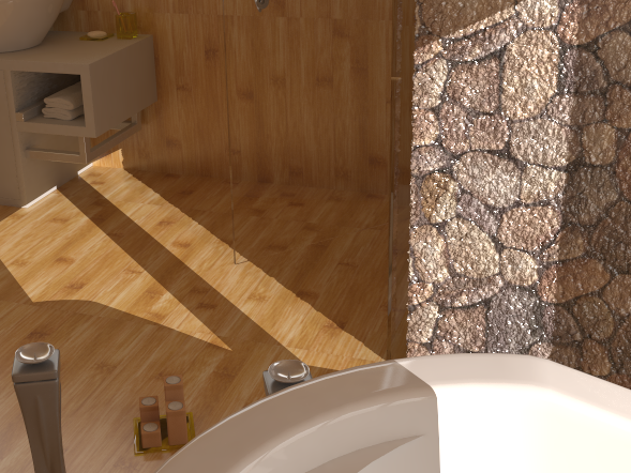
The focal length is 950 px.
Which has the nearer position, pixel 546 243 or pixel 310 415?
pixel 310 415

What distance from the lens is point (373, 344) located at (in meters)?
2.59

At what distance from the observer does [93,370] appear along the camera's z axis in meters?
2.46

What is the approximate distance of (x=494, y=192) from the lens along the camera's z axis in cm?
214

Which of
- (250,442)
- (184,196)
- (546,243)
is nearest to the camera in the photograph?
(250,442)

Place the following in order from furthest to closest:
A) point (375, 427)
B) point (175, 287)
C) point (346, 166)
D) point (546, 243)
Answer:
point (346, 166) → point (175, 287) → point (546, 243) → point (375, 427)

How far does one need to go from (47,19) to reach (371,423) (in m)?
2.73

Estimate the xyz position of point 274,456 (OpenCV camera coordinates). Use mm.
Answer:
(-45, 236, 1035)

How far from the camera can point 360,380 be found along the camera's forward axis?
1.15 meters

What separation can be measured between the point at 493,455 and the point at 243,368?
4.50ft

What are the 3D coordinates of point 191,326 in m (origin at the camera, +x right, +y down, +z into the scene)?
(-0.35, 0.25, 2.67)

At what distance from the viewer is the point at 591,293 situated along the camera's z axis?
2.17 metres

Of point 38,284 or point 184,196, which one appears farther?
point 184,196

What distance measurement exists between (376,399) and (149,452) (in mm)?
1160

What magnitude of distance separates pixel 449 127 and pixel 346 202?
1056 millimetres

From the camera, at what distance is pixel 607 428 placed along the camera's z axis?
1124mm

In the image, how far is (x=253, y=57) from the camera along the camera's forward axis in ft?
9.07

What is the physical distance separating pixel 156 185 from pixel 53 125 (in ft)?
1.75

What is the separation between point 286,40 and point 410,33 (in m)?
0.82

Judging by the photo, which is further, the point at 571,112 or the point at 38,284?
the point at 38,284

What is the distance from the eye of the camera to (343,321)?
270cm

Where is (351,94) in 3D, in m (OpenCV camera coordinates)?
(0.11, -0.45, 3.01)

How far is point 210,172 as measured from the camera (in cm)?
378
